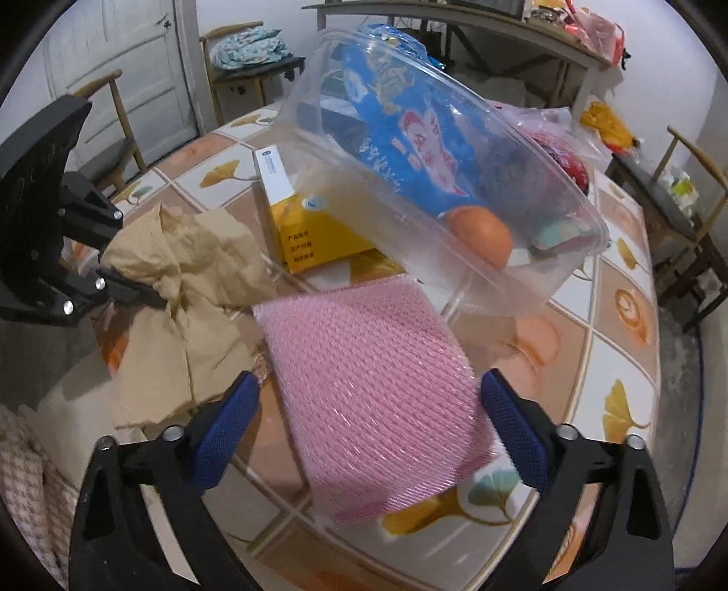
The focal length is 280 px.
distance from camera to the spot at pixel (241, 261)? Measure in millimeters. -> 146 mm
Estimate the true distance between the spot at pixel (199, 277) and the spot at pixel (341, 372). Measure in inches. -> 4.1 in
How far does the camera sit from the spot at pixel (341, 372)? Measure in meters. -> 0.111 m
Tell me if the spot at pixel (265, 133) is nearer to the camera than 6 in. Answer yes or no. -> No
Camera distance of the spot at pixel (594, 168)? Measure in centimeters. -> 34.2 cm
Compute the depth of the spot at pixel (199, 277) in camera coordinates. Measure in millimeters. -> 143 mm
